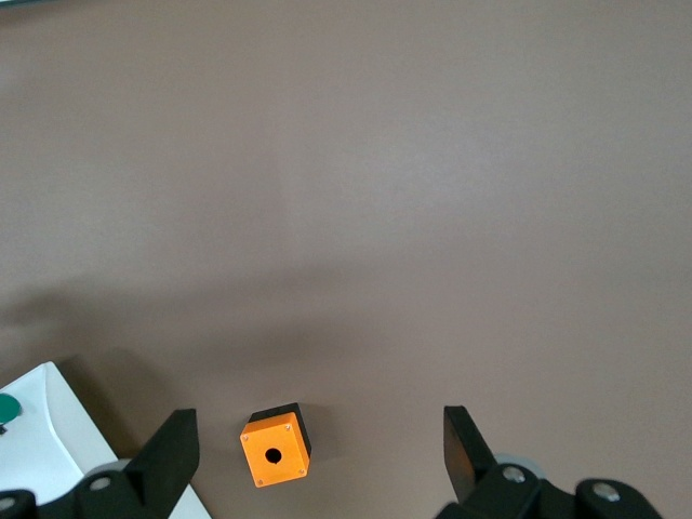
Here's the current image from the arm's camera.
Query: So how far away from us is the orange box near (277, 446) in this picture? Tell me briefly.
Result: Roughly 21.8 inches from the viewpoint.
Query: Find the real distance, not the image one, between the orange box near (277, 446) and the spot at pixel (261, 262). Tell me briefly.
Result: About 9.8 inches.
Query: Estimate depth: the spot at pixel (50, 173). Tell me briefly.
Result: Close to 23.1 inches.
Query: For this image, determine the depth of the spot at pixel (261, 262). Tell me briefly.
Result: Around 23.3 inches.
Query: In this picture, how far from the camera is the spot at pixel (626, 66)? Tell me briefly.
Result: That's 21.3 inches.
